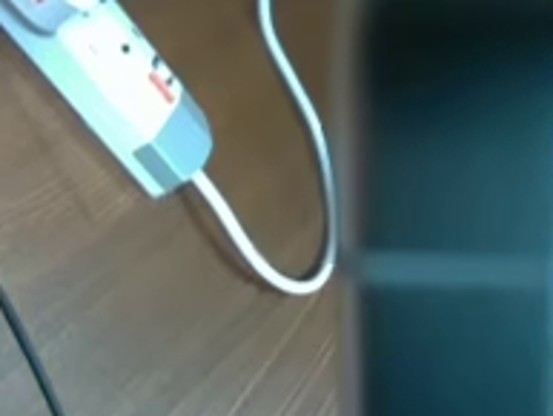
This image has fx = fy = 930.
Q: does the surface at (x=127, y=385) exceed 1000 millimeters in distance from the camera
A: No
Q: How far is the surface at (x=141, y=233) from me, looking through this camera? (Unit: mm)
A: 514 millimeters
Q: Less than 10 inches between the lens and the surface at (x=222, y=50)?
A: No
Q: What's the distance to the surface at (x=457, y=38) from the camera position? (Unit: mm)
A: 43 millimeters
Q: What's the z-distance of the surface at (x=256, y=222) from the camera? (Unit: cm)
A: 59.8 centimeters
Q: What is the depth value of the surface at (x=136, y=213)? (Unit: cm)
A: 51.8 centimeters
